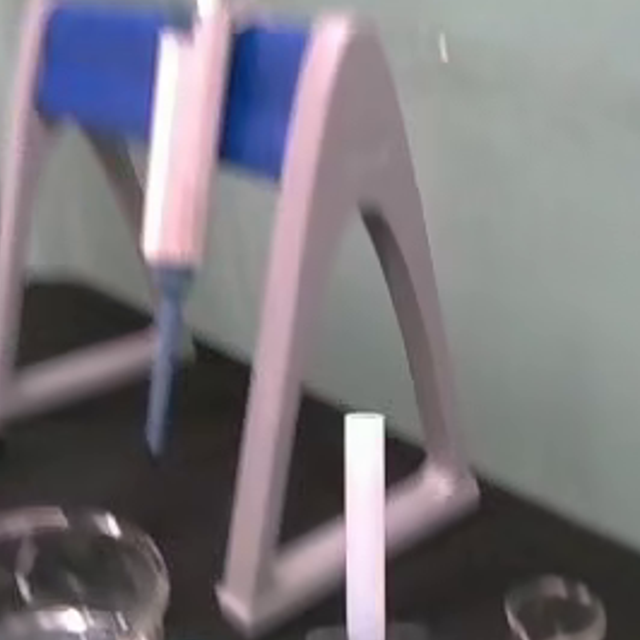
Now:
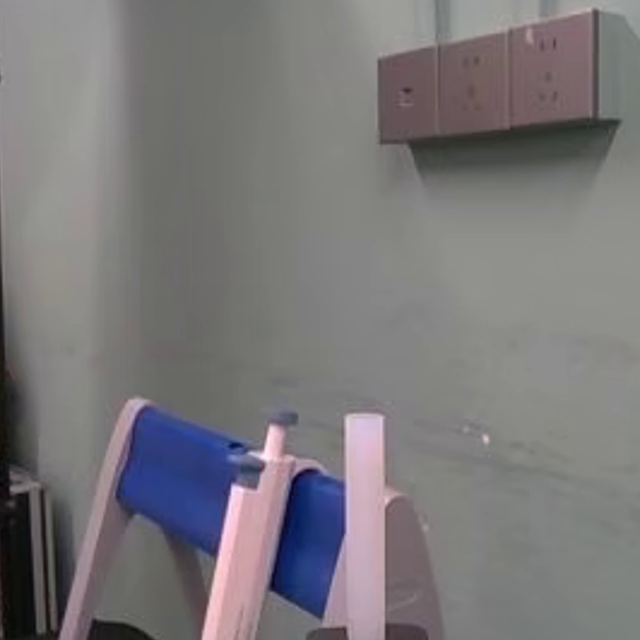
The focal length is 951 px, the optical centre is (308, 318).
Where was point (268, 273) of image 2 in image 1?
out of view
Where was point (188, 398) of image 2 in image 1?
hidden
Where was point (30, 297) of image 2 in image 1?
out of view
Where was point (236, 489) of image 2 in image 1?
[168, 44]
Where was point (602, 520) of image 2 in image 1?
[572, 119]
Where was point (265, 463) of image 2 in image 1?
[200, 18]
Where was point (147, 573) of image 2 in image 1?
[93, 250]
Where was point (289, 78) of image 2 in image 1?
out of view
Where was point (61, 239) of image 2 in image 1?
out of view
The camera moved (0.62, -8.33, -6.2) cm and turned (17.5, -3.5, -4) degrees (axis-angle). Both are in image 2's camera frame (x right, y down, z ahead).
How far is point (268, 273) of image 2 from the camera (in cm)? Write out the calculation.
Match in image 1: out of view, so can't triangulate
Depth ≈ 117.8 cm
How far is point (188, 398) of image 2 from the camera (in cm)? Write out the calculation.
Match in image 1: hidden, so can't triangulate
Depth ≈ 135.8 cm
